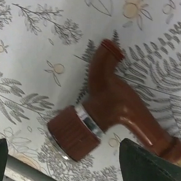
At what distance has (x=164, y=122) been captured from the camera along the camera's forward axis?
0.188 m

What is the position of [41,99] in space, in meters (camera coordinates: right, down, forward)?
(-0.040, 0.008, 0.197)

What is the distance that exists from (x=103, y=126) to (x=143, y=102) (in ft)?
0.131

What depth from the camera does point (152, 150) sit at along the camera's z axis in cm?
17.3

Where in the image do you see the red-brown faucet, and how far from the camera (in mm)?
(116,109), 170 mm

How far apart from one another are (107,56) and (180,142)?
0.083m

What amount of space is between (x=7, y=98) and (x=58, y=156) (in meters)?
0.067

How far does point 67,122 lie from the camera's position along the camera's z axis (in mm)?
164

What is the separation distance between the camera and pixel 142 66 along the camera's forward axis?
0.184 meters

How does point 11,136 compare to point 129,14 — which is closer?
point 129,14

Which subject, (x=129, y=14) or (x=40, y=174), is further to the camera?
(x=40, y=174)

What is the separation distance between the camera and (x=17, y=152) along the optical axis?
207 millimetres

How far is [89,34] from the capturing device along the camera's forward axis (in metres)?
0.185

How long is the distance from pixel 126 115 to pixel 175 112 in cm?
4.1

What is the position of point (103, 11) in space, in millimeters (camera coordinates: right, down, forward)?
(9, -57, 182)

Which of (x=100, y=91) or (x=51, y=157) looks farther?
(x=51, y=157)

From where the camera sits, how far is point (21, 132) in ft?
0.667

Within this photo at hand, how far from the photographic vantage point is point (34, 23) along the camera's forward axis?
189 millimetres
